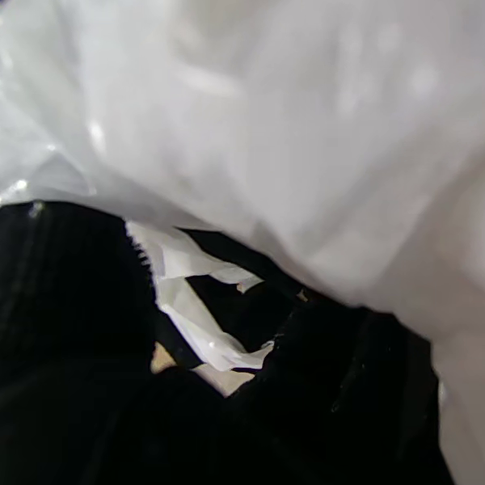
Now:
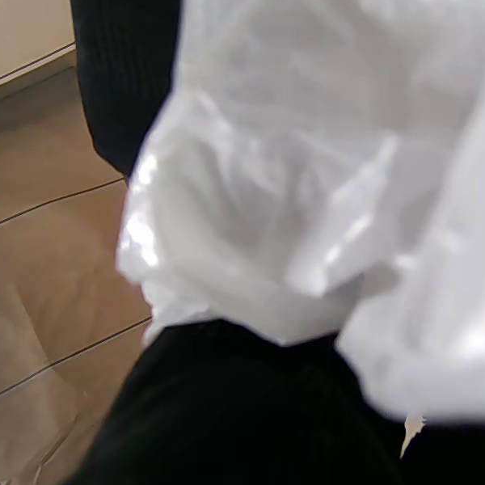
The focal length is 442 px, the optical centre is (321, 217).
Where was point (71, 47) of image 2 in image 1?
hidden
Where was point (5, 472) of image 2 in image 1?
out of view
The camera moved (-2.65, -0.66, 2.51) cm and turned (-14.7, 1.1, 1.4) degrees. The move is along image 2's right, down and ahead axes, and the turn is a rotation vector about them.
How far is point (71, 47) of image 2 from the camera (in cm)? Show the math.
In image 1: hidden, so can't triangulate
Depth by eye: about 69.9 cm
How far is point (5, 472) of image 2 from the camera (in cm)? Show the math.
In image 1: out of view, so can't triangulate
Depth by eye: about 46.9 cm
